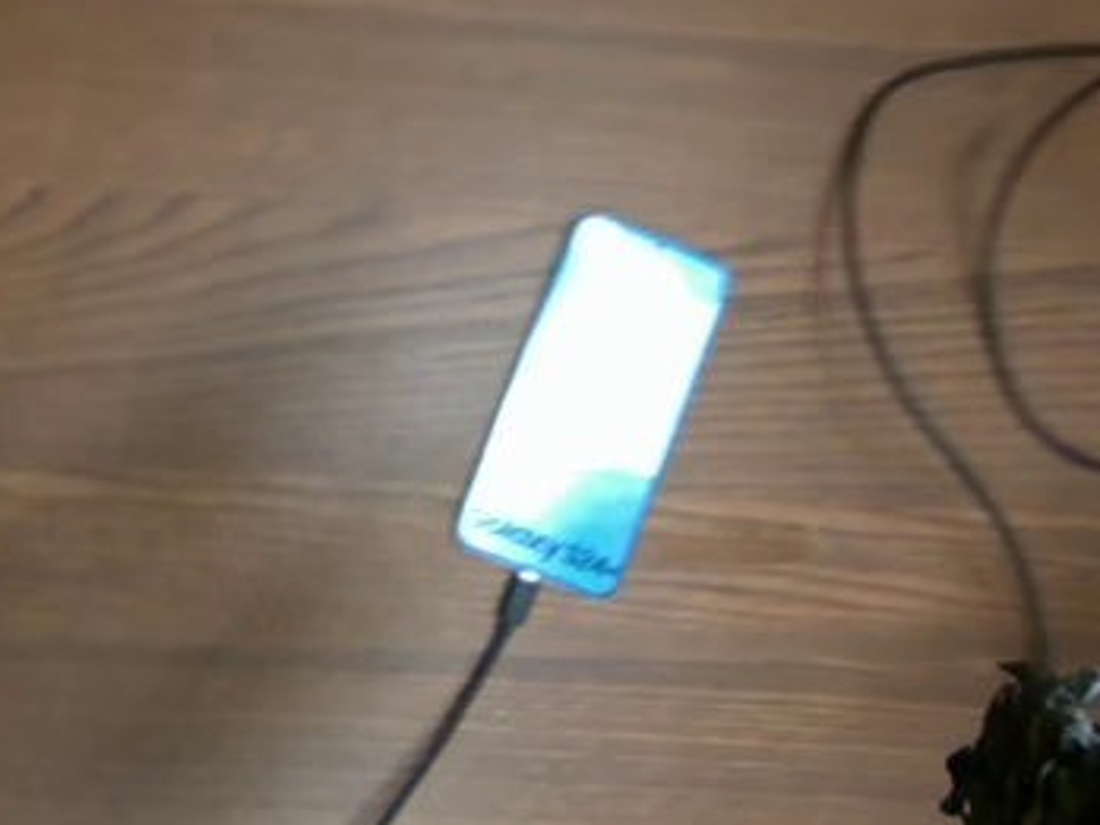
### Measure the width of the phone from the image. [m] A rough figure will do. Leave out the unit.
0.08

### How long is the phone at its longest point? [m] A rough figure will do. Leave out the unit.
0.16

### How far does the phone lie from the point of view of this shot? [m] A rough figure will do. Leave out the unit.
0.45

